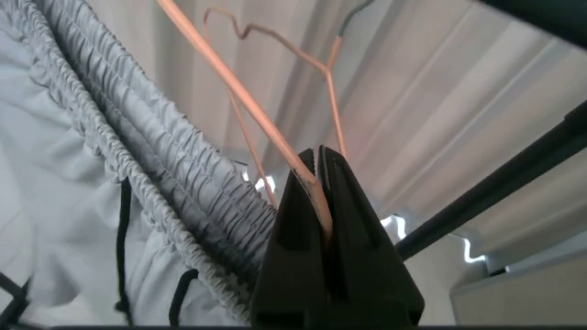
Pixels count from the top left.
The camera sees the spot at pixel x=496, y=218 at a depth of 52.9 inches.
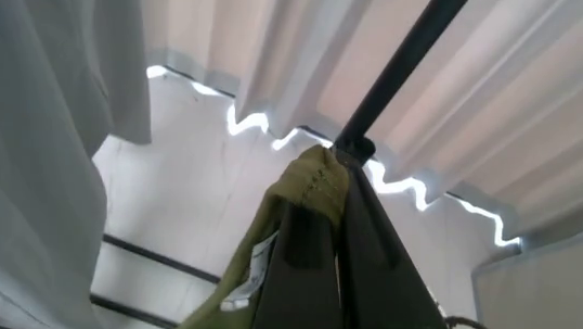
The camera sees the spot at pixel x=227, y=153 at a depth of 46.7 inches.
